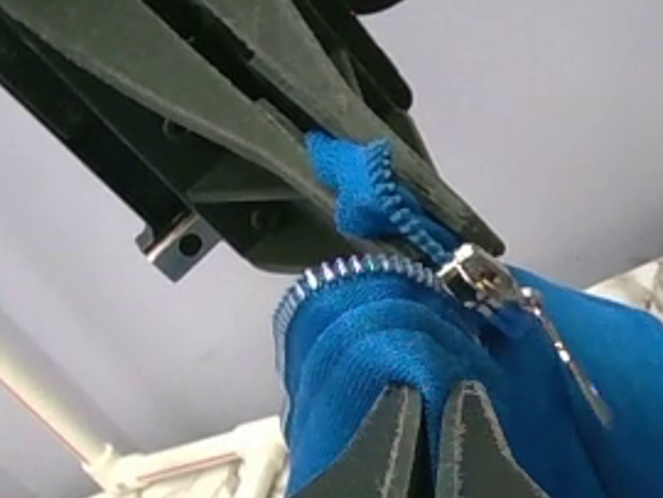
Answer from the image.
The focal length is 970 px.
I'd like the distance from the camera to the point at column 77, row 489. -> about 103.2 cm
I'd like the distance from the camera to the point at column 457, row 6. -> about 75.4 cm
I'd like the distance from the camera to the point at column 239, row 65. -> about 20.1 cm
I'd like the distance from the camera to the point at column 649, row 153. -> about 81.6 cm
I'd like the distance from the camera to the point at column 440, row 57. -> about 77.7 cm
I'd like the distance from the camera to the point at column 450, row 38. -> about 76.9 cm
